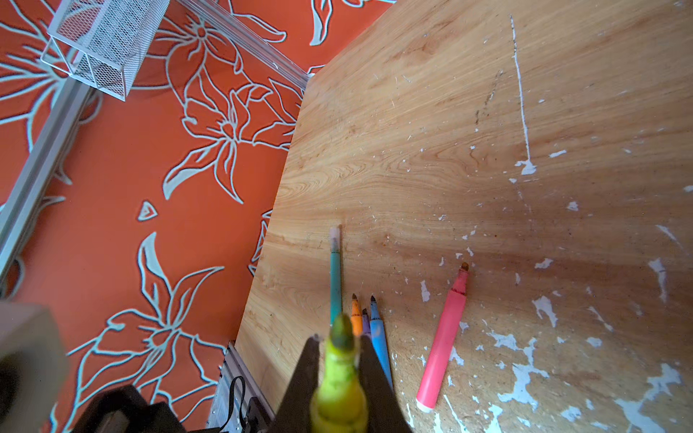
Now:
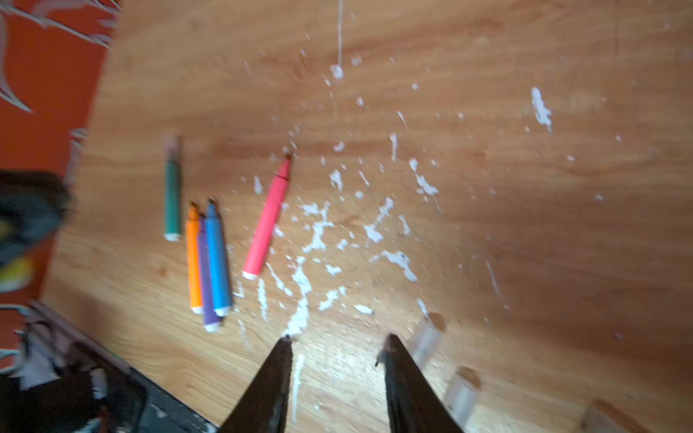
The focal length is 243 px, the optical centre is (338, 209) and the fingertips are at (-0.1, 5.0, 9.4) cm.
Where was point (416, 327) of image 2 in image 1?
out of view
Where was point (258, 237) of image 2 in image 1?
[433, 361]
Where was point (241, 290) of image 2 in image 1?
[411, 417]
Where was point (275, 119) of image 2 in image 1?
[443, 219]
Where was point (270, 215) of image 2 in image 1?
[448, 337]
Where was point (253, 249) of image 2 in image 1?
[426, 374]
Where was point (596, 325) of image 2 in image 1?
out of view
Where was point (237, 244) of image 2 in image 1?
[403, 356]
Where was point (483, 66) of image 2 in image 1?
out of view
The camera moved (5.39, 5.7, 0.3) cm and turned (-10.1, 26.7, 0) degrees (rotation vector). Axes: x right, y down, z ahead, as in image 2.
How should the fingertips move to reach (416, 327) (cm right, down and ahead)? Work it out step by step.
Match in image 1: out of view, so can't triangulate
Depth by eye ≈ 17.8 cm
Right of the camera ≈ 5.7 cm
Down from the camera ≈ 8.1 cm
Offset = (right, down, depth) - fingertips = (5.7, 8.1, 17.8) - (-0.1, 5.0, 9.4) = (5.8, 3.1, 8.4) cm
Between the fingers? no
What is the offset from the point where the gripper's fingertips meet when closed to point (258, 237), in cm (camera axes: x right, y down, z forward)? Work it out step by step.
Match in image 1: (433, 361)
Lens distortion: small, but non-square pixels can throw off triangulation
Depth by eye ≈ 23.9 cm
Right of the camera ≈ -7.9 cm
Down from the camera ≈ 2.6 cm
Offset = (right, down, depth) - fingertips = (-7.9, 2.6, 23.9) - (-0.1, 5.0, 9.4) = (-7.8, -2.4, 14.5) cm
Between the fingers? no
